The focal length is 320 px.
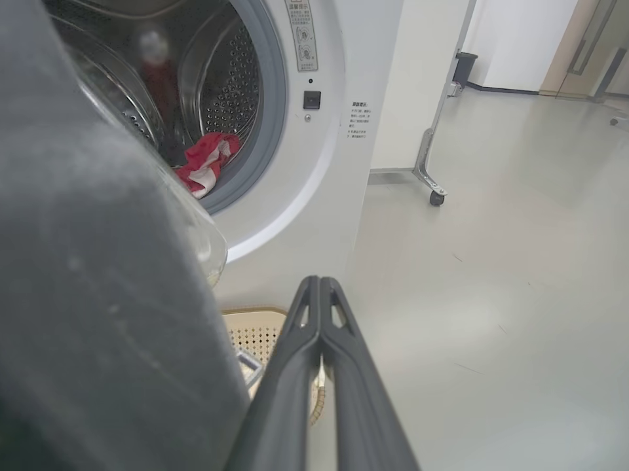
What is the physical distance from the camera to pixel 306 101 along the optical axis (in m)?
0.362

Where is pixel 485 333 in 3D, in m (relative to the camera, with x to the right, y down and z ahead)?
(0.422, 0.241, 0.759)

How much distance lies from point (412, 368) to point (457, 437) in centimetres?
14.0

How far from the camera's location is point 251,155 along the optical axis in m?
0.383

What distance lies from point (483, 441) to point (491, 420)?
5.3cm

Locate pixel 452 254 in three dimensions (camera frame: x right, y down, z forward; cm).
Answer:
(43.7, 5.8, 99.2)

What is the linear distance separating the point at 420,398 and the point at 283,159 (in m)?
0.500

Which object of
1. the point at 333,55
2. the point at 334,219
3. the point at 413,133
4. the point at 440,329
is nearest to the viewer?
the point at 333,55

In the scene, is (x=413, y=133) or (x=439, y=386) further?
(x=413, y=133)

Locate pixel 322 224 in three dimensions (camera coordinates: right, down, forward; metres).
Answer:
(0.013, -0.016, 0.472)

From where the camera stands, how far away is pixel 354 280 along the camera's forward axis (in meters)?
0.790

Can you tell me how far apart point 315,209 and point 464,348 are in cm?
51.7

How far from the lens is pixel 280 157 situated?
0.395 meters

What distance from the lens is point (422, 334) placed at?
27.85 inches

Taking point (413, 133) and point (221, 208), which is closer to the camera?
point (221, 208)

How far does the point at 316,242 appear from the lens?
0.492m

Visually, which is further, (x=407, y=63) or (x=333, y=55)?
(x=407, y=63)

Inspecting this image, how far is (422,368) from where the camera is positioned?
635 mm

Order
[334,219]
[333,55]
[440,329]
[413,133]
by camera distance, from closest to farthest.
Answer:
[333,55] < [334,219] < [440,329] < [413,133]

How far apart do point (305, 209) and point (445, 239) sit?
0.752 meters

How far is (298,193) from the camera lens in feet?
1.398

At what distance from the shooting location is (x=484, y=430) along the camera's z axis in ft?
1.816

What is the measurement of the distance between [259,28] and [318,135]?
126mm
